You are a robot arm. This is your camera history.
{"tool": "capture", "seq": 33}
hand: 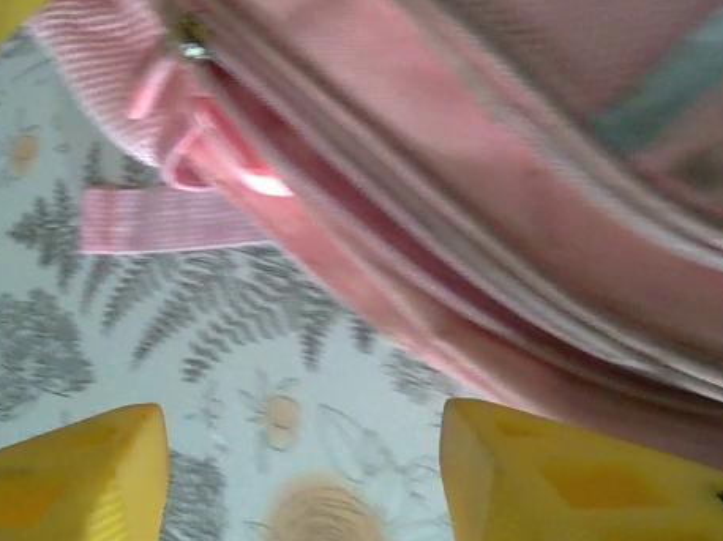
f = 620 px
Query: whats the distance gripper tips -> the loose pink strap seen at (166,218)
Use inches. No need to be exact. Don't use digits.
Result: six inches
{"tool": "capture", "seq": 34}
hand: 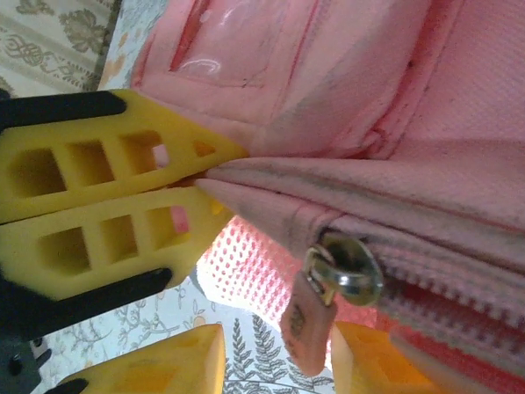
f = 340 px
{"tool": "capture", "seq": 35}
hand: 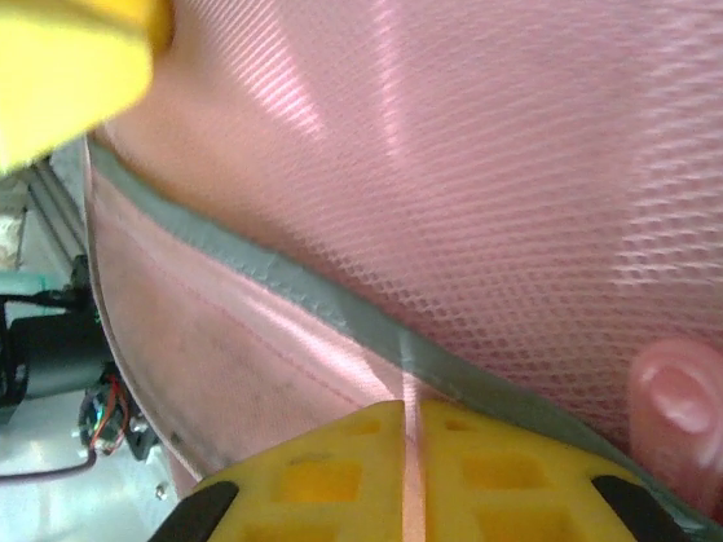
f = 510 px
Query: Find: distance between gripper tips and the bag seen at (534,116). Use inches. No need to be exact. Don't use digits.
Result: two inches
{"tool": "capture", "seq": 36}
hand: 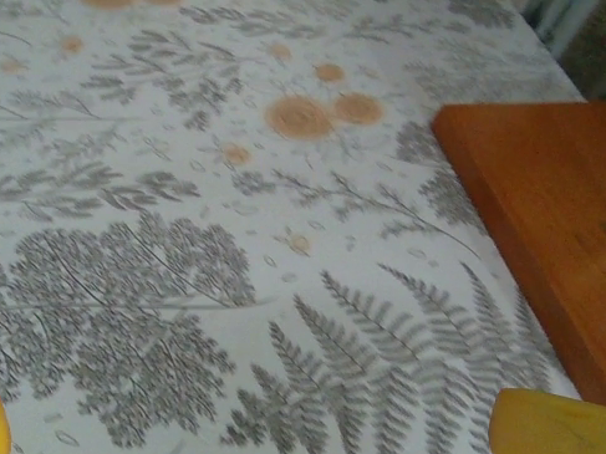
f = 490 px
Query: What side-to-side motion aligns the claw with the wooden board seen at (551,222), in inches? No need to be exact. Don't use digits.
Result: six inches to the right
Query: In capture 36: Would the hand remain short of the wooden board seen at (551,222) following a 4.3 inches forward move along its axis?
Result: yes
